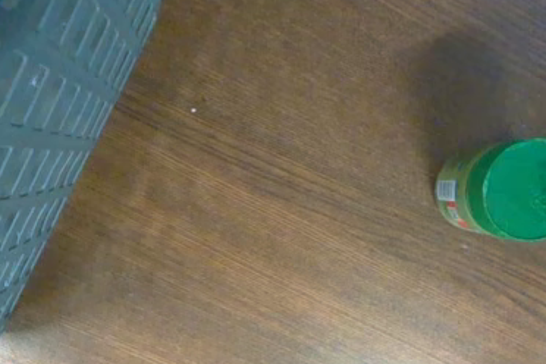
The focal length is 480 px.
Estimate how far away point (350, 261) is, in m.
0.395
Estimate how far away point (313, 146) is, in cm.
38.5
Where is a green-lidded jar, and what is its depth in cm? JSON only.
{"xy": [508, 190], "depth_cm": 30.4}
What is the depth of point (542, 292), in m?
0.394
